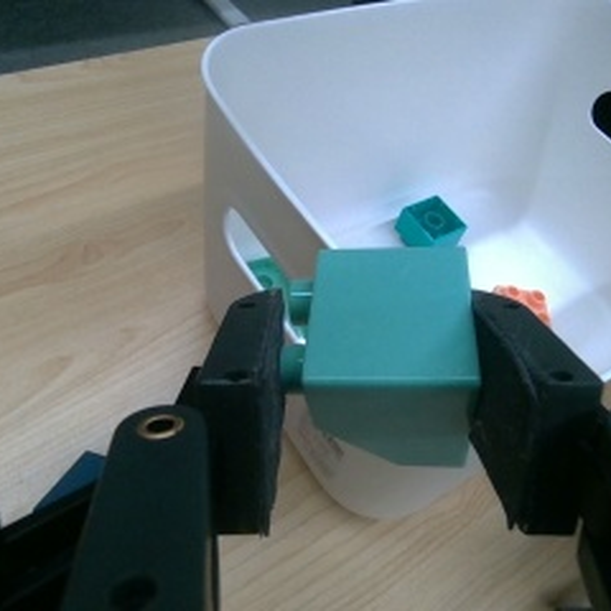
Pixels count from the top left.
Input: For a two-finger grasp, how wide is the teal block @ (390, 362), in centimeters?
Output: about 2.9 centimeters
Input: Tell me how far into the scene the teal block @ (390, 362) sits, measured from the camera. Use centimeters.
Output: about 9.3 centimeters
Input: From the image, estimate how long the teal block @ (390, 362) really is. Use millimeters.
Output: about 42 millimeters
